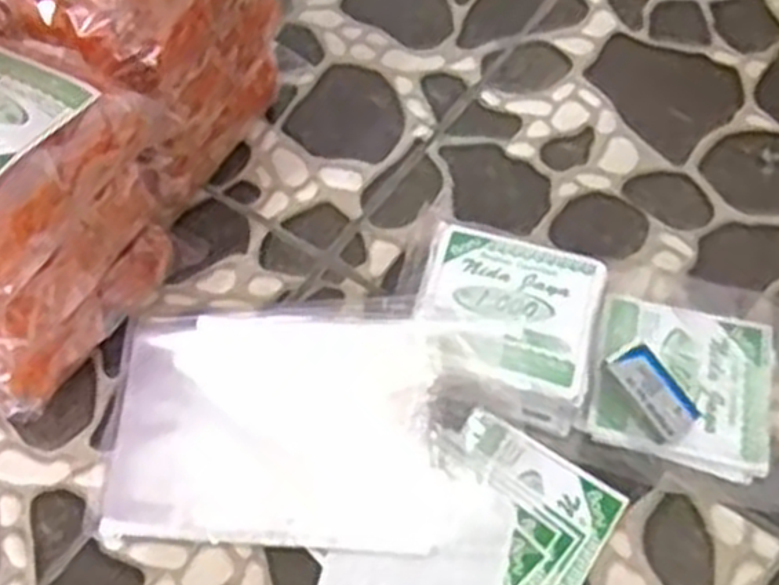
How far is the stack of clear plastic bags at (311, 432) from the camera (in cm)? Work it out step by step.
Endpoints: (104, 474), (475, 498)
Real size ≈ 21.3 cm
Apparent size = √((475 − 104)² + (498 − 474)²) = 372 px
Focal length ≈ 1040 px
Distance from the camera = focal length × real size / apparent size = 1040 × 21.3 / 372 = 59.5 cm
